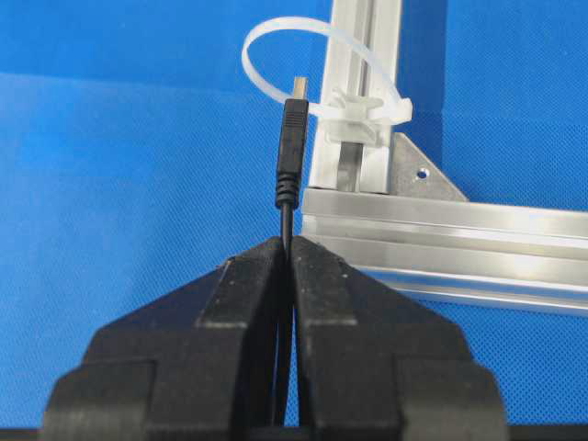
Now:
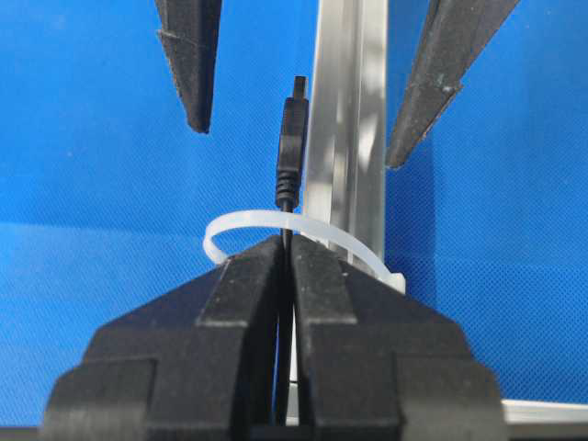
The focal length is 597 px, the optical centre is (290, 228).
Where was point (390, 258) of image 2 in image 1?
hidden
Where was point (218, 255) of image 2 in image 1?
[253, 72]
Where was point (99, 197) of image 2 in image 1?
[147, 63]
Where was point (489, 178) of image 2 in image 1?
[495, 49]
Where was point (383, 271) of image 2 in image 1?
[393, 90]
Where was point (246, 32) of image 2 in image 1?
out of view
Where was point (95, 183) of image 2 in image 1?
[143, 51]
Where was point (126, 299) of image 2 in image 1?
[170, 143]
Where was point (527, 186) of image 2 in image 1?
[530, 56]
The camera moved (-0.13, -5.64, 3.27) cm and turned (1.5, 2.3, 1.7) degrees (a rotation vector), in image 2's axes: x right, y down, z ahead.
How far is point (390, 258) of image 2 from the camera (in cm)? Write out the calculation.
Match in image 1: hidden, so can't triangulate
Depth ~ 23.1 cm
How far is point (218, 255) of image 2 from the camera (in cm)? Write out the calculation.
Match in image 1: (253, 72)
Lens distortion: small
Corrected for the turn = (253, 72) rotated by (-1.5, -2.3, -1.7) degrees = (225, 90)
Parallax in y = 90 - 255 = -165 px
Pixels from centre = 90 - 228 = -138 px
Depth = (focal length * move down - pixels from centre * move ahead) / parallax = (597 * (-5.64) - (-138) * 3.27) / (-165) = (-3367.08 - (-451.26)) / (-165) = -2915.82 / (-165) = 17.7 cm
